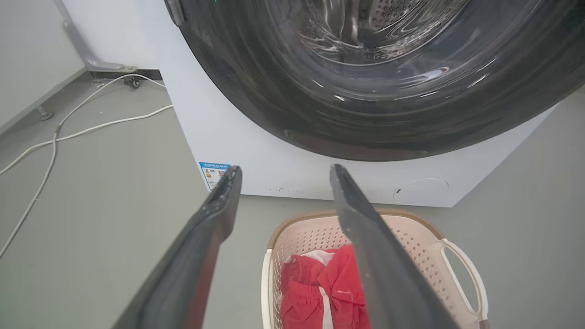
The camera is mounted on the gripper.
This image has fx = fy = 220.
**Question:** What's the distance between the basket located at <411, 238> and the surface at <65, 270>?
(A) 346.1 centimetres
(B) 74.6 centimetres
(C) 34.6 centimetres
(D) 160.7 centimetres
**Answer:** (B) 74.6 centimetres

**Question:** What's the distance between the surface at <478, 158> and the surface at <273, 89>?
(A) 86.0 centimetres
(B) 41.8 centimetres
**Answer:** (B) 41.8 centimetres

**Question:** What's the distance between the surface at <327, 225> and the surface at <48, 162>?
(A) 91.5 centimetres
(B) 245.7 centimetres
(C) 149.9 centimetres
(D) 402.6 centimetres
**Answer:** (A) 91.5 centimetres

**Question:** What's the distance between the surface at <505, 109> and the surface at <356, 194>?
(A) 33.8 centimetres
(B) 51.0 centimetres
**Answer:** (A) 33.8 centimetres

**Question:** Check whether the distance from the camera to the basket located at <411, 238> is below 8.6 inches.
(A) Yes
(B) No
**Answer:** (B) No

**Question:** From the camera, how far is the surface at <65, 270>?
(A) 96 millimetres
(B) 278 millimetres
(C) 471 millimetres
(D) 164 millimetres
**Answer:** (C) 471 millimetres

